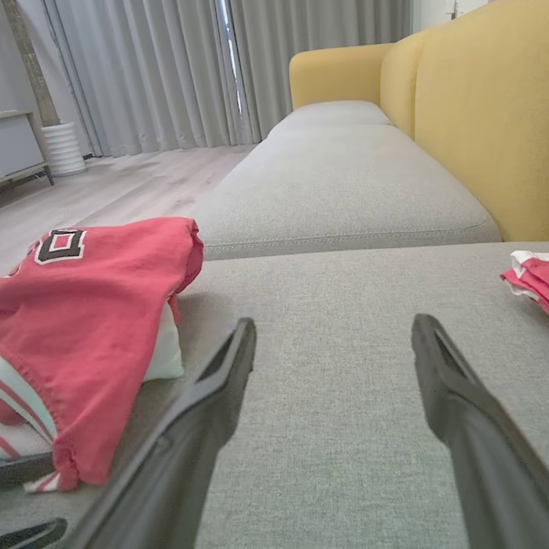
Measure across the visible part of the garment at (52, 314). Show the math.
Real size ~ 10.2 cm
Endpoints: (0, 277), (145, 380)
Apparent size = sqrt((145 - 0)**2 + (380 - 277)**2) = 178 px
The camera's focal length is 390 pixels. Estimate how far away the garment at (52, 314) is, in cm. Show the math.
Distance from the camera = focal length * real size / apparent size = 390 * 10.2 / 178 = 22.3 cm
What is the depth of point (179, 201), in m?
2.077
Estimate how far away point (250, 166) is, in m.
0.949
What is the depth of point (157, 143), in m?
3.602
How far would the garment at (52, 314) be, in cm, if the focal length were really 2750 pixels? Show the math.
Distance from the camera = focal length * real size / apparent size = 2750 * 10.2 / 178 = 157.6 cm
